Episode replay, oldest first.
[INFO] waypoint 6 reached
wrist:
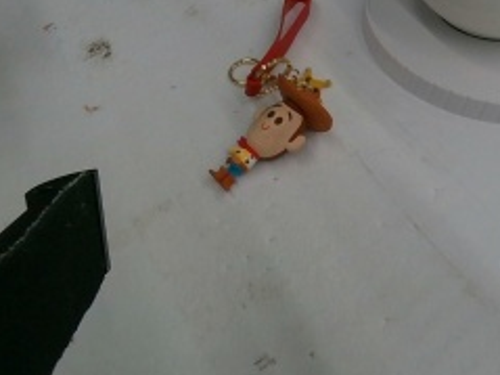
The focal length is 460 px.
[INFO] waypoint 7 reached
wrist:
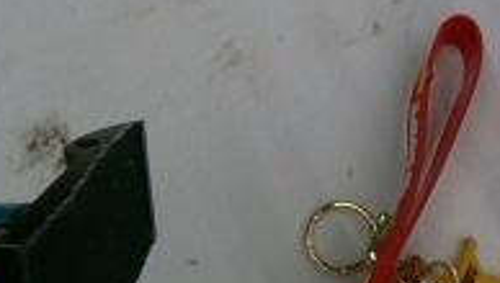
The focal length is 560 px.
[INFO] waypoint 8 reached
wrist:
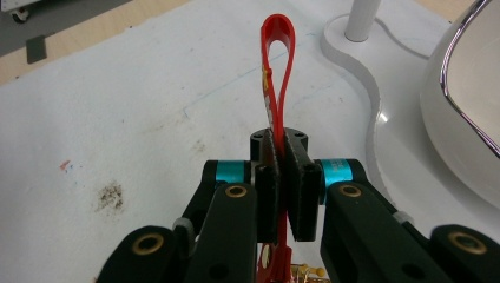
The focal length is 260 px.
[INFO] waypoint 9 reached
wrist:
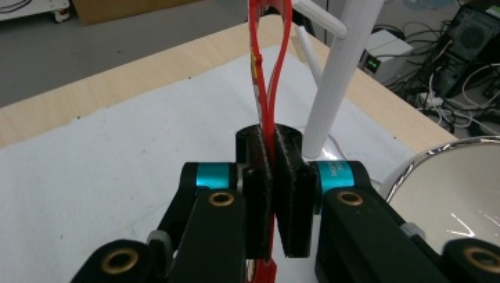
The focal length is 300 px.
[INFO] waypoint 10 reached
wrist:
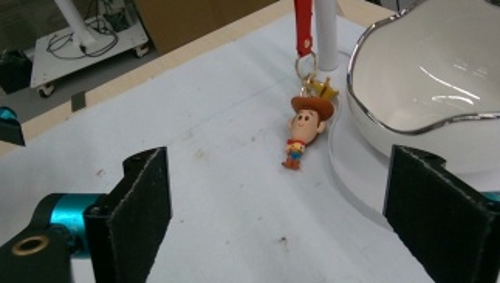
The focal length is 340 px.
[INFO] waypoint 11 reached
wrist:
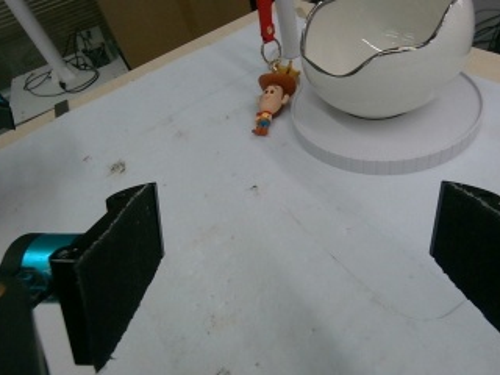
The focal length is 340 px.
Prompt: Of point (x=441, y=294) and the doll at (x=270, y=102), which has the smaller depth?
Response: Point (x=441, y=294)

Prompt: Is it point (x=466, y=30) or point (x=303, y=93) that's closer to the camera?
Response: Point (x=466, y=30)

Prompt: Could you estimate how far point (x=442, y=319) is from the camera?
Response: 18.7 centimeters

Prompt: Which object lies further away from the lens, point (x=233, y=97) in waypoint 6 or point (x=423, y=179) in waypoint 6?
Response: Point (x=233, y=97) in waypoint 6

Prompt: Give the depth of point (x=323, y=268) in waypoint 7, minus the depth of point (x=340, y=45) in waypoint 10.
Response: -24.2 centimeters

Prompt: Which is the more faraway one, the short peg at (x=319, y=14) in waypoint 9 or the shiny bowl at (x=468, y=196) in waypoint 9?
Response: The shiny bowl

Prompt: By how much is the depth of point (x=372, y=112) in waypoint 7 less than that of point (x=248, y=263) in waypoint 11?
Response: 4.9 centimeters

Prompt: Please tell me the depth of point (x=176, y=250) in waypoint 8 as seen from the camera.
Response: 5.3 centimeters

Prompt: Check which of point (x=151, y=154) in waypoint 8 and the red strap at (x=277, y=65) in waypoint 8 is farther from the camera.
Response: The red strap at (x=277, y=65) in waypoint 8

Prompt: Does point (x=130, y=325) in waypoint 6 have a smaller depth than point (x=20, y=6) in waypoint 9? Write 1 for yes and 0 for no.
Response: 1

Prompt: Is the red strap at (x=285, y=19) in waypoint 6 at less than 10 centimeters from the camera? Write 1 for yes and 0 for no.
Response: 0

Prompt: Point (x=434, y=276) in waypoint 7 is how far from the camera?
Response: 16.6 centimeters

